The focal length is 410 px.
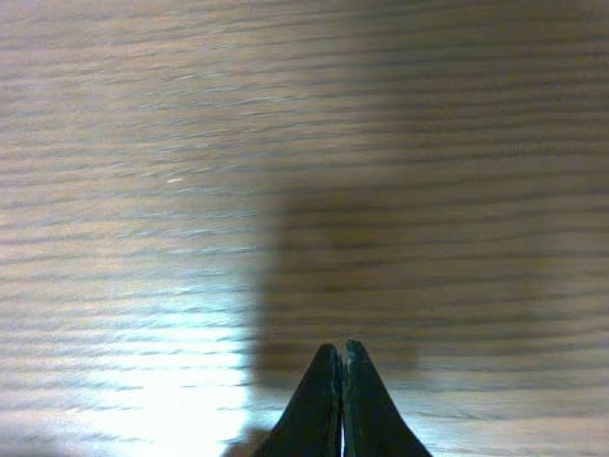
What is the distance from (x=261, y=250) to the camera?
0.11 m

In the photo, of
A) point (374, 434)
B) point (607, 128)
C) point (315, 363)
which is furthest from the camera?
point (607, 128)

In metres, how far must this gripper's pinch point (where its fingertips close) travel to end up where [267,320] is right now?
0.03

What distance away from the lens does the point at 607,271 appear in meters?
0.10

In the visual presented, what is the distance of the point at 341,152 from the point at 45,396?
10.5cm

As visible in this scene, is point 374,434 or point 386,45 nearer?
point 374,434

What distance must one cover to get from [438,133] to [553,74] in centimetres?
3.5

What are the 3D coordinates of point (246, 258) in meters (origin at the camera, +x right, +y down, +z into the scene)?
(-0.015, 0.008, 0.113)

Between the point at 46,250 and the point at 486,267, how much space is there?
0.394ft

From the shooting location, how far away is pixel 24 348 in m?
0.12

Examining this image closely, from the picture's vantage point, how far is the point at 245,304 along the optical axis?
0.370 feet

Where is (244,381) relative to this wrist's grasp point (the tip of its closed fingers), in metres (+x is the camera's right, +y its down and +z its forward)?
(-0.023, 0.007, 0.018)

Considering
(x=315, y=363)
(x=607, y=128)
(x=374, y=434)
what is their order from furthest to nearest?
(x=607, y=128) → (x=315, y=363) → (x=374, y=434)

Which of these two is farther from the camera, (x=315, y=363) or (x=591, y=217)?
(x=591, y=217)

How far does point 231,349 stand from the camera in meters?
0.11

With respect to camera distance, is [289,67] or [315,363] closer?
[315,363]

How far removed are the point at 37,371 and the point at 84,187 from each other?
2.06 inches

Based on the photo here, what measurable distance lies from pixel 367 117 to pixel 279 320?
59 millimetres

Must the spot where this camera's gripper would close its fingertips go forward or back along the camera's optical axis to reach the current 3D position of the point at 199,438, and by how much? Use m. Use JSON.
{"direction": "forward", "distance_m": 0.019}

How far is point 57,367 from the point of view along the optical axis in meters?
0.12

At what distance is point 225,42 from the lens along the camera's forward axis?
11.3 cm

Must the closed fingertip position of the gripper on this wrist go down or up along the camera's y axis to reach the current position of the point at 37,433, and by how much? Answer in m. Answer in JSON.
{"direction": "down", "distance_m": 0.022}

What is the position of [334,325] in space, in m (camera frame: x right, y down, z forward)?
(0.008, 0.026, 0.111)

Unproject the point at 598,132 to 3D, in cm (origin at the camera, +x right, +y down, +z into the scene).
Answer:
(7.9, -2.6, 10.4)

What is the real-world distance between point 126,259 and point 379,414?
0.272 ft

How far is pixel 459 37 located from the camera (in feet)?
0.35

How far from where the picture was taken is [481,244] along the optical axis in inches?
4.21
